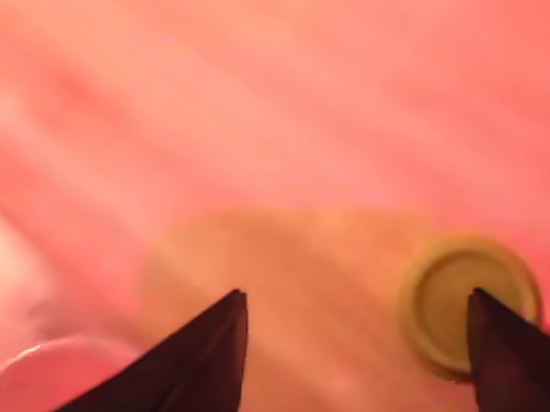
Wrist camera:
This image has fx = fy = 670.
Find the distance between the surface at (470,325) and the camera.
Options: 0.080 m | 0.128 m | 0.204 m | 0.050 m
0.128 m

What's the distance from my viewpoint to the surface at (372,122)?
Options: 0.199 m | 0.339 m
0.199 m

which of the surface at (159,399) and the surface at (532,126) does the camera see from farther away
Options: the surface at (532,126) | the surface at (159,399)
the surface at (532,126)

From this vantage point, how far off is the surface at (534,54)?
Options: 1.038 m | 0.344 m | 0.198 m | 0.598 m
0.198 m

The surface at (475,194) closer than the surface at (110,400)?
Options: Yes | No
No

